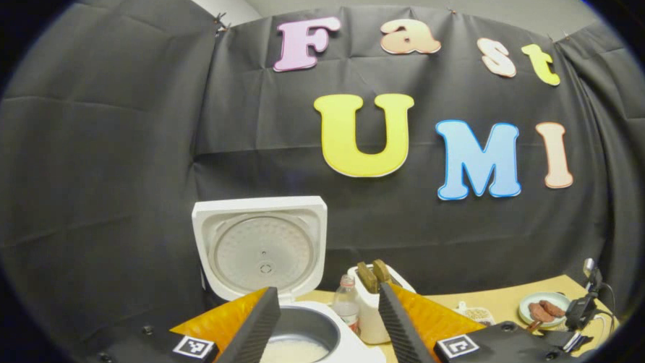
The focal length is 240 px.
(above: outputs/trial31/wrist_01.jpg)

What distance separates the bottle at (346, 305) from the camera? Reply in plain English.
The scene depth at the bottle at (346, 305) is 47 centimetres.

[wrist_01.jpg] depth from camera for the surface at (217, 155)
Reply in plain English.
Along the camera's viewing axis, the surface at (217, 155) is 91 centimetres out.

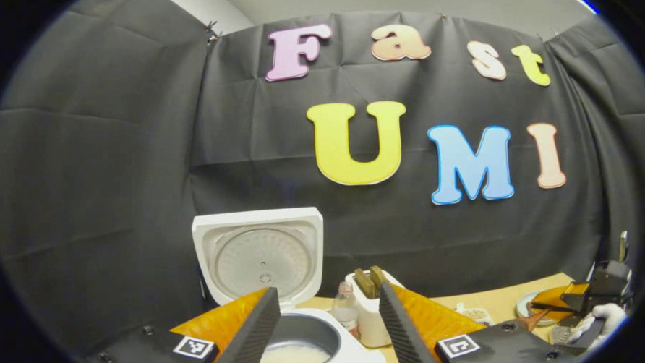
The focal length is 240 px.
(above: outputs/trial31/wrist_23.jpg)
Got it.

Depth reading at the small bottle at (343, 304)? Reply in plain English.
From where the picture was taken, the small bottle at (343, 304) is about 48 centimetres away.

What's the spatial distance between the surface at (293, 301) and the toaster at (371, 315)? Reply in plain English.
The distance of the surface at (293, 301) from the toaster at (371, 315) is about 19 centimetres.

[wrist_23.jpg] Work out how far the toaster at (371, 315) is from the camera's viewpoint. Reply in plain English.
The depth of the toaster at (371, 315) is 45 centimetres.

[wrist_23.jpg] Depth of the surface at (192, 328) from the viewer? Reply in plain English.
The surface at (192, 328) is at a depth of 8 centimetres.

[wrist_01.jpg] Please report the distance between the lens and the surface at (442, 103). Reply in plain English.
Measured from the camera, the surface at (442, 103) is 74 centimetres away.

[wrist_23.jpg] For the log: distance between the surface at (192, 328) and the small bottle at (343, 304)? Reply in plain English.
The direct distance between the surface at (192, 328) and the small bottle at (343, 304) works out to 49 centimetres.

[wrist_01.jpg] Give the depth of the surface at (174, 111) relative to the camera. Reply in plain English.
The camera is separated from the surface at (174, 111) by 79 centimetres.

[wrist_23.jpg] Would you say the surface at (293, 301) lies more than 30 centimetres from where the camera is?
yes

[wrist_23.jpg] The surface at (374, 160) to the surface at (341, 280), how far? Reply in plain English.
From the surface at (374, 160) to the surface at (341, 280) it is 54 centimetres.

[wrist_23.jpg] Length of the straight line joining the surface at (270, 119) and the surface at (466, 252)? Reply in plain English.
A string stretched from the surface at (270, 119) to the surface at (466, 252) would measure 98 centimetres.

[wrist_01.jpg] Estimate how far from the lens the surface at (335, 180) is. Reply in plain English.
The z-distance from the camera to the surface at (335, 180) is 83 centimetres.

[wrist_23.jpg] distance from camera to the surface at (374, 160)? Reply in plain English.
In camera coordinates, the surface at (374, 160) has a depth of 82 centimetres.

